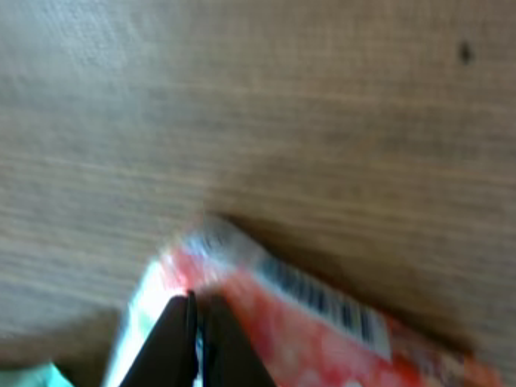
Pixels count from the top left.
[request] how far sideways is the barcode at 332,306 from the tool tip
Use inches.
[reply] Looks like 1.2 in to the right.
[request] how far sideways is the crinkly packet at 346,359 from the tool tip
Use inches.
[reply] Looks like 1.2 in to the right.
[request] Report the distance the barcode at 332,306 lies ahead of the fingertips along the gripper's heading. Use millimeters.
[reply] Approximately 10 mm.
